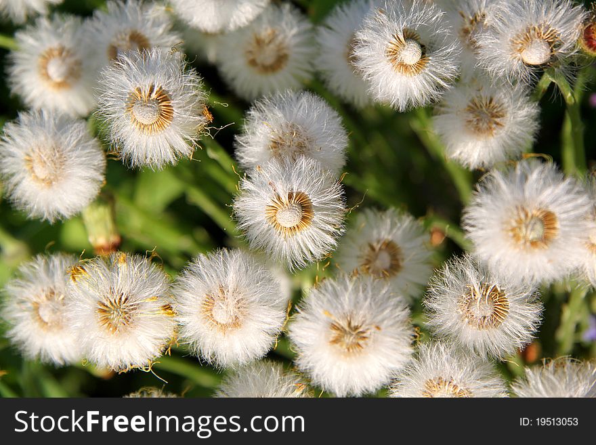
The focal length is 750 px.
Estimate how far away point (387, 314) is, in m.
0.228
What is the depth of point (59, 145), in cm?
24.4
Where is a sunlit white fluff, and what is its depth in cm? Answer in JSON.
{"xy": [527, 222], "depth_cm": 21.5}
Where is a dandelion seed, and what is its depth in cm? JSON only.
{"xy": [351, 335], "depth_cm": 22.7}
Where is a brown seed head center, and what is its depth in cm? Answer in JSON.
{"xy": [483, 306], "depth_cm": 23.2}
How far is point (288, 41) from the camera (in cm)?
26.9
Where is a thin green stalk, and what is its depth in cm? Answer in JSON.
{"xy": [439, 154], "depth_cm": 27.3}
